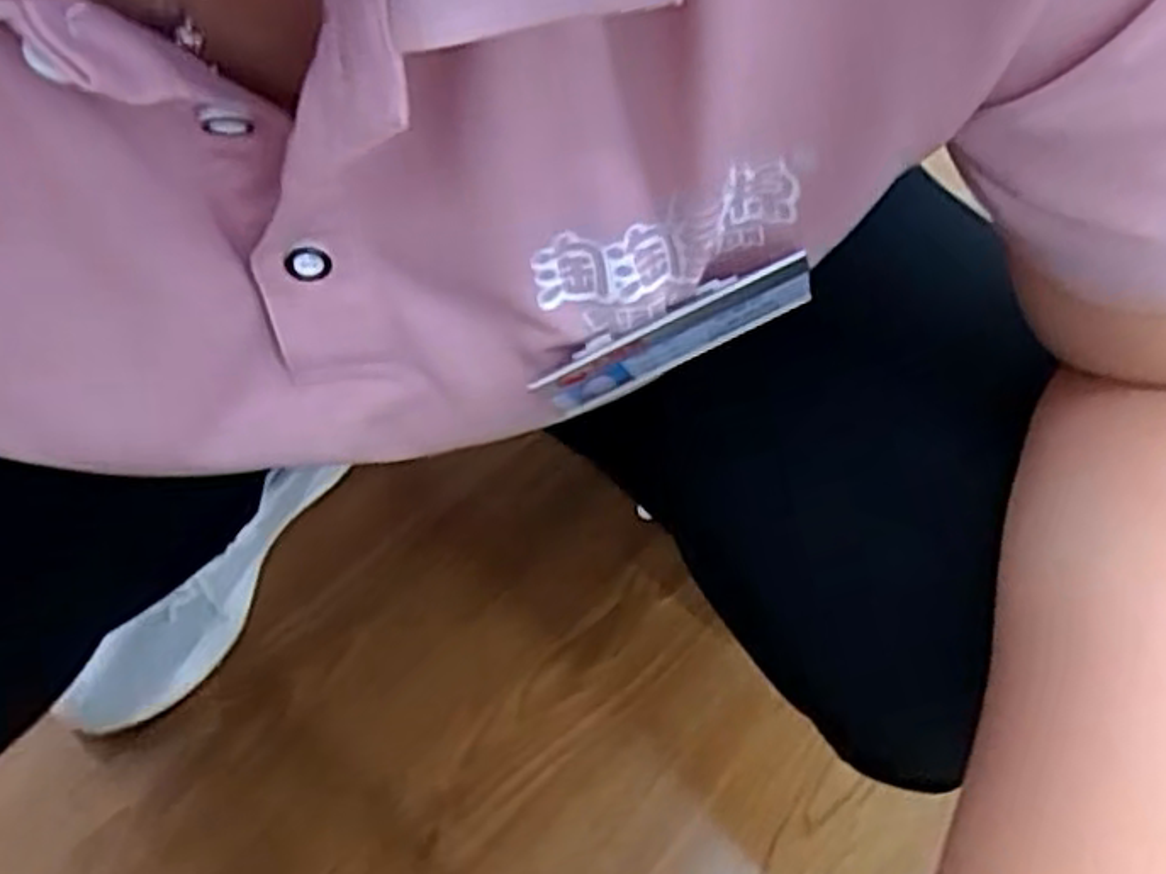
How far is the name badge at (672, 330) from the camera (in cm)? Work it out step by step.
Opposite edges: (540, 396), (811, 268)
True size ≈ 8.3 cm
Size in pixels = √((811 - 540)² + (396 - 268)²) = 300 px
Focal length ≈ 1050 px
Depth = focal length · true size / size in pixels = 1050 · 8.3 / 300 = 29.1 cm
